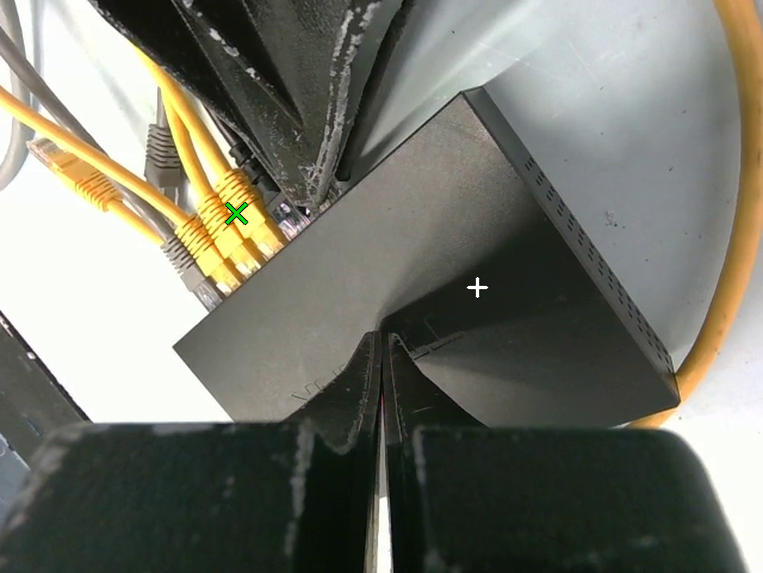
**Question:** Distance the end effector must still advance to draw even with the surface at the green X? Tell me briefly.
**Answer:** 4.7 centimeters along the approach axis.

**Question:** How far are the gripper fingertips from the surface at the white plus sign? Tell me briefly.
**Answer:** That's about 3.6 centimeters.

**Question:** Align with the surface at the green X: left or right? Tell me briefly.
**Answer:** Looks like left.

